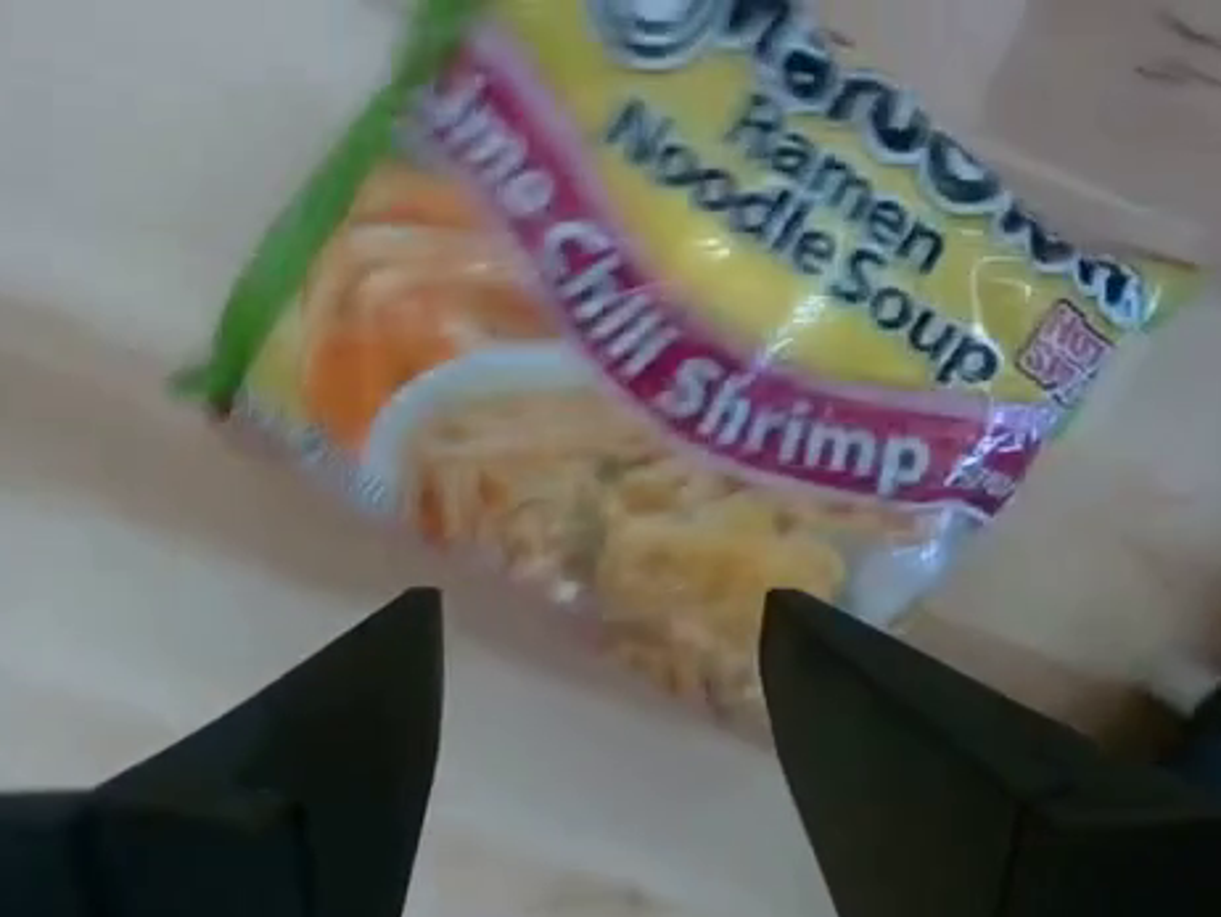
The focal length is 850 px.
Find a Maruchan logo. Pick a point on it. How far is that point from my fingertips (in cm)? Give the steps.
Where the fingertips would meet: pixel (610, 629), depth ≈ 10.9 cm
Maruchan logo: pixel (643, 38), depth ≈ 12.5 cm
Ahead = object depth - fingertip depth = 12.5 - 10.9 = 1.6 cm
Right of the fingertips ≈ 0.7 cm
Down from the fingertips ≈ -8.4 cm
Straight-line distance = sqrt(ahead^2 + right^2 + down^2) = sqrt(1.6^2 + 0.7^2 + (-8.4)^2) = 8.6 cm
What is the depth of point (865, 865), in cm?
8.0
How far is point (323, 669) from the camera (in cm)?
8.0
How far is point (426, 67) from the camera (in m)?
0.132
